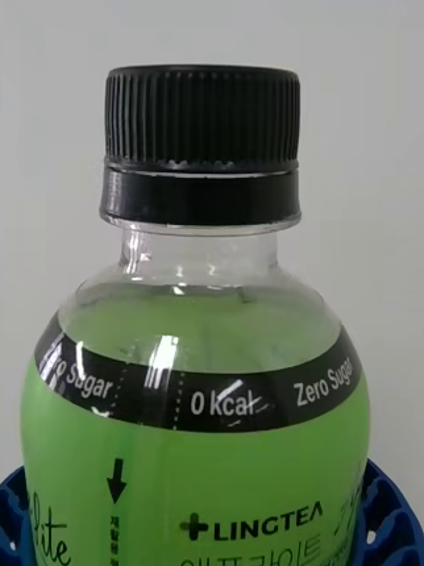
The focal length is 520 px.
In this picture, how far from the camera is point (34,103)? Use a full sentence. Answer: The z-distance from the camera to point (34,103) is 26.1 centimeters.
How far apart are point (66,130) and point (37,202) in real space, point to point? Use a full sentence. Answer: Measured in 3D, the distance from point (66,130) to point (37,202) is 4.5 centimeters.
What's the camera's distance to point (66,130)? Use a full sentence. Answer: Measured from the camera, point (66,130) is 25.9 centimeters away.
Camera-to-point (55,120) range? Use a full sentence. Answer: Looking through the camera, point (55,120) is about 25.9 centimeters away.
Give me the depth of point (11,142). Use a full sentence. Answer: Point (11,142) lies at roughly 27.5 centimeters from the camera.
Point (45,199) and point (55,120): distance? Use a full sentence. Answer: The segment joining point (45,199) and point (55,120) has a length of 4.3 centimeters.
